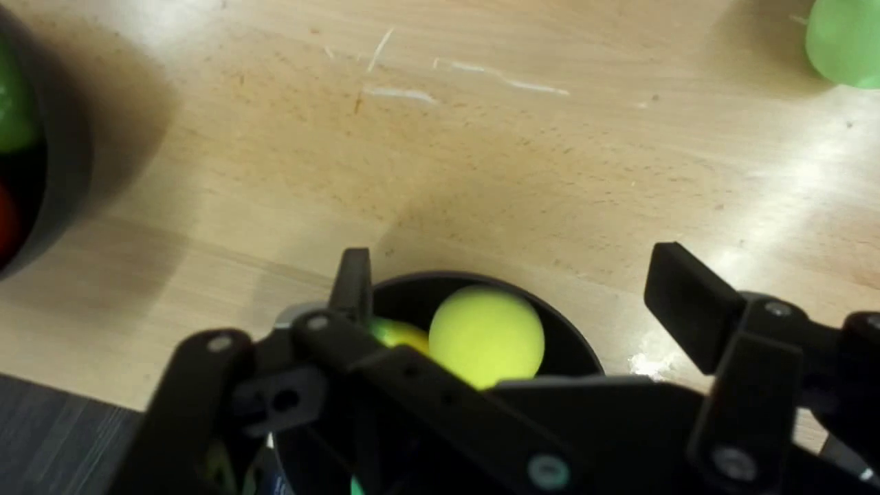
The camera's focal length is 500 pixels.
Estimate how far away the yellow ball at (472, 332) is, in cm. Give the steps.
True size ≈ 6.3 cm
Endpoints: (432, 317), (542, 359)
Size in the image = sqrt((542 - 432)^2 + (359 - 317)^2) = 118 px
Distance from the camera = focal length * true size / size in the image = 500 * 6.3 / 118 = 26.7 cm
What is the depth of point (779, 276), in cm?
28.7
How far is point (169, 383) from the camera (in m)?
0.09
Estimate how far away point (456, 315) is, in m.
0.26
